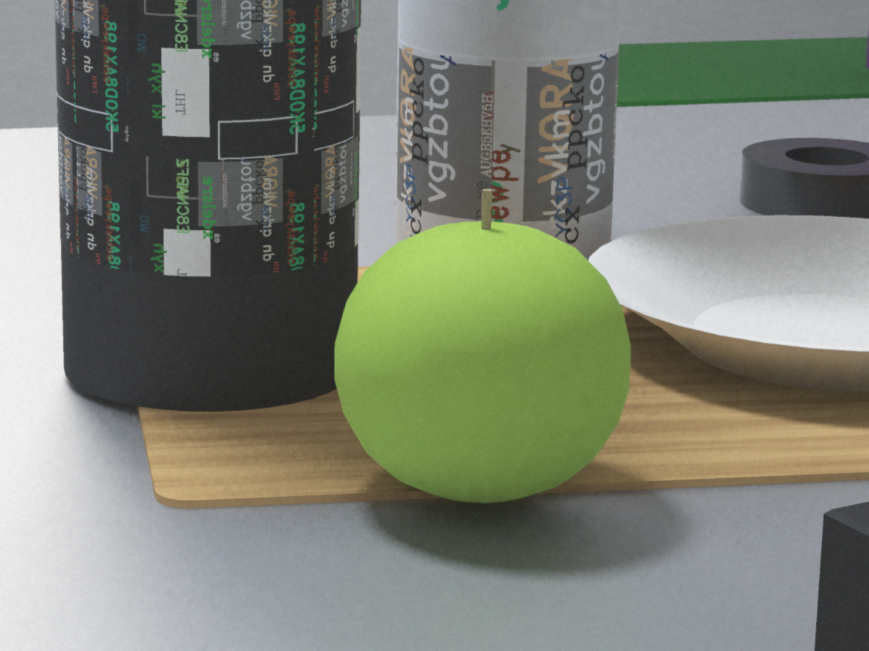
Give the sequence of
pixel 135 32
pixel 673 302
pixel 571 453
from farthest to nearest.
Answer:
pixel 673 302, pixel 135 32, pixel 571 453

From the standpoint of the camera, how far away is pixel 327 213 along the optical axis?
28.51 inches

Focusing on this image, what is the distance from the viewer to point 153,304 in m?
0.715

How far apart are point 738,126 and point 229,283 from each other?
457 millimetres

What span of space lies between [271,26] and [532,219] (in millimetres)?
163

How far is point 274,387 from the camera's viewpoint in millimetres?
726

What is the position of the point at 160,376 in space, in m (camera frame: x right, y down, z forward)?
(-0.078, 0.014, 0.720)

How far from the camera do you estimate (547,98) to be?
82.1cm

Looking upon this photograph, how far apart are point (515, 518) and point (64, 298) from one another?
16.8 centimetres

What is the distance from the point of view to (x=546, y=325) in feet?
2.041

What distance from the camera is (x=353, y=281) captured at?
2.447 ft

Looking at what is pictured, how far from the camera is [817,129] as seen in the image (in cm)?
111.6

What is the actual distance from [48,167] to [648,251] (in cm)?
29.5

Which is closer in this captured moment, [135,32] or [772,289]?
[135,32]

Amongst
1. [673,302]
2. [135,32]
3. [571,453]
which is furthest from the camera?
[673,302]

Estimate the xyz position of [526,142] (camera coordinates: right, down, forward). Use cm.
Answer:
(3.0, -5.9, 82.4)

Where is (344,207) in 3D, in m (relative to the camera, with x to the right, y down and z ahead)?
(-0.026, -0.034, 0.732)

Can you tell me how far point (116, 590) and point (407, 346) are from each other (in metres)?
0.092

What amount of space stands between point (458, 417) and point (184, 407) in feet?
0.418

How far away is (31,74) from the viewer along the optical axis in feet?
14.008

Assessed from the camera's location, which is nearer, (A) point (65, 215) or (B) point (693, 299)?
(A) point (65, 215)

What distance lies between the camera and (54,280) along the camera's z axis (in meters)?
0.859
